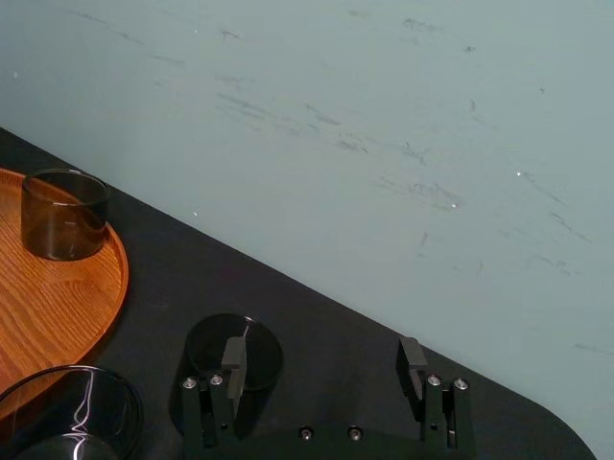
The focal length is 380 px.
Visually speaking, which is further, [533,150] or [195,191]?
[195,191]

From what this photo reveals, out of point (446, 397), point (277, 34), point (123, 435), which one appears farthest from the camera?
point (277, 34)

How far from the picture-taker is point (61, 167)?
491 millimetres

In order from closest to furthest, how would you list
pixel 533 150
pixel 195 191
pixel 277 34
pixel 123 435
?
1. pixel 123 435
2. pixel 533 150
3. pixel 277 34
4. pixel 195 191

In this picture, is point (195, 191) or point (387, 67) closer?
point (387, 67)

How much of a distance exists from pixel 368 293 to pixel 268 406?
0.191 m

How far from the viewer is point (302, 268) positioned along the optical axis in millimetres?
451

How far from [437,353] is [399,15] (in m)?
0.350

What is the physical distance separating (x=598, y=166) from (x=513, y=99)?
0.308ft

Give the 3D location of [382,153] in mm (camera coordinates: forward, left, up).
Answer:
(380, -74, 83)

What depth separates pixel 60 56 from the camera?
1.524ft

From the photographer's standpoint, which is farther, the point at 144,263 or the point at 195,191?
the point at 195,191

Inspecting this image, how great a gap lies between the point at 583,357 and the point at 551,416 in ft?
0.238

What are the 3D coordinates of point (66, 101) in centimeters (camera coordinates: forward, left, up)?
(48.2, 31.2, 17.4)

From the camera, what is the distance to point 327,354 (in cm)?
35.9

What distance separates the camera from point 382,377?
35.9 centimetres

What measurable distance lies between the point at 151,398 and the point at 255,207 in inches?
9.48

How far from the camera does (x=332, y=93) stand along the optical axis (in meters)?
0.377

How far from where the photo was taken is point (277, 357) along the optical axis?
26.1cm

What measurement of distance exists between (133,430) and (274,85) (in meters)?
0.328

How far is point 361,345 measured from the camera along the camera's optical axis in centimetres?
38.8

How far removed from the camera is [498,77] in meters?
0.328

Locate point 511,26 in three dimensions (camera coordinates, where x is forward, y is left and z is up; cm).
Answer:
(31.4, -17.0, 17.6)
